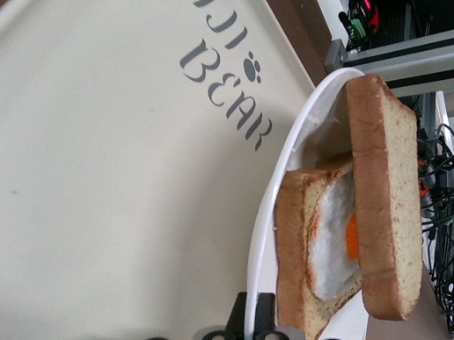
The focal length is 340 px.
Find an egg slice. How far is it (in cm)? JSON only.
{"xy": [332, 264], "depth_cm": 18.4}
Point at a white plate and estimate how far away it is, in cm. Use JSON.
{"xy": [318, 135], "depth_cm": 19.8}
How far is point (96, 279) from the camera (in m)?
0.131
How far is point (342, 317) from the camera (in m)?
0.249
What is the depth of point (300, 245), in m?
0.165
